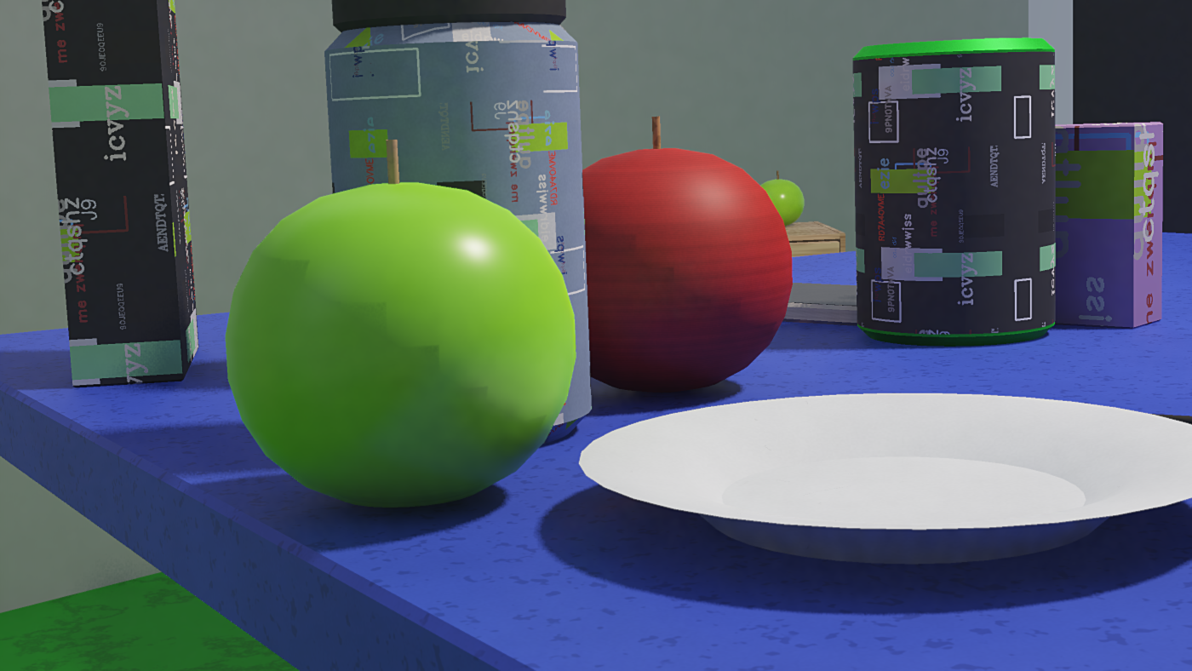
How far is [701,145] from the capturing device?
424.1 cm

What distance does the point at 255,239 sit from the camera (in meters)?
3.284

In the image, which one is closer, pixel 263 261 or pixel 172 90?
pixel 263 261

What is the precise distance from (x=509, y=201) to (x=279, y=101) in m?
2.966

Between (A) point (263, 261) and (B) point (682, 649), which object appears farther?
(A) point (263, 261)

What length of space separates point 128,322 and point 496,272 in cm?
26.7

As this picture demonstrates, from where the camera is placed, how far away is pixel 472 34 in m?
0.427

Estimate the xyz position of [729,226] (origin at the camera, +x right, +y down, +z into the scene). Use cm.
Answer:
(4.0, -3.3, 49.4)

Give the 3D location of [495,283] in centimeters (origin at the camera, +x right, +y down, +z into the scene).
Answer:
(-2.2, -1.1, 35.8)

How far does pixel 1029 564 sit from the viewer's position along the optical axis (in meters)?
0.320

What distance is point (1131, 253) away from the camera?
2.056 ft

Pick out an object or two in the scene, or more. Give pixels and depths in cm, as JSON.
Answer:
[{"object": "plate", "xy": [901, 473], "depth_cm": 38.4}]

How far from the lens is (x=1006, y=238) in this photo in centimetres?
59.6

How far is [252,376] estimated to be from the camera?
36.2 cm

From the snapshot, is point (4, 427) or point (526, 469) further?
point (4, 427)

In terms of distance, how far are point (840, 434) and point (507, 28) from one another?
136 millimetres

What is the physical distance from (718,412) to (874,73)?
0.232 metres

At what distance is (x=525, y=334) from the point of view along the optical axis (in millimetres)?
361
